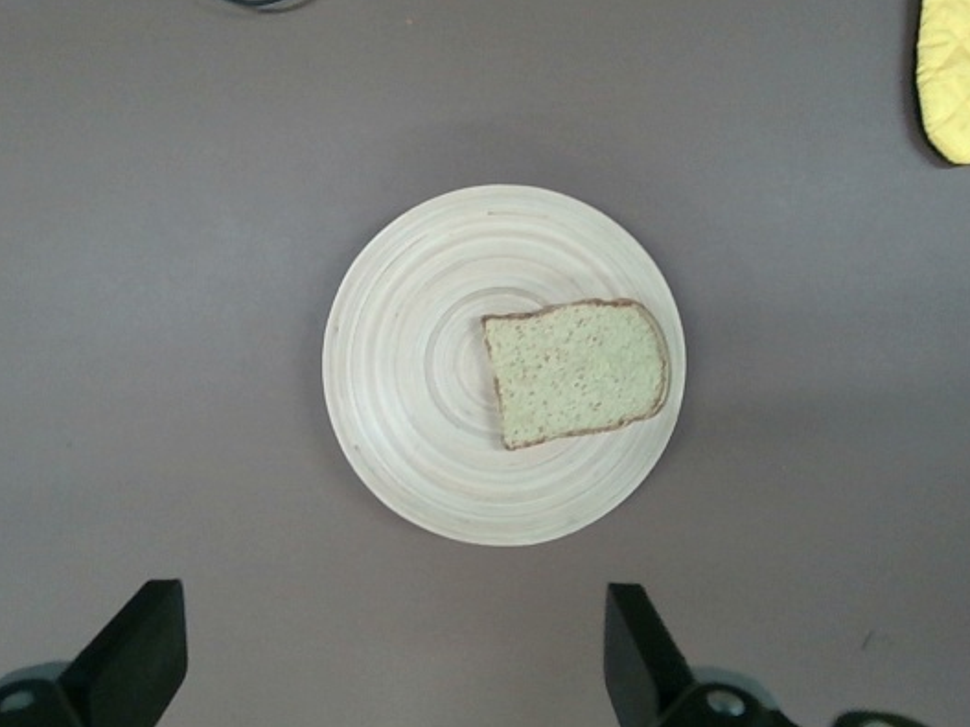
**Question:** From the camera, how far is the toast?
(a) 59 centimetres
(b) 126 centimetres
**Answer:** a

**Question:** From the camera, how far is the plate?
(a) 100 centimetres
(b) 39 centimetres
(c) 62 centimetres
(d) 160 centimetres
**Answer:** c

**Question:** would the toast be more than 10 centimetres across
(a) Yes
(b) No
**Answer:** a

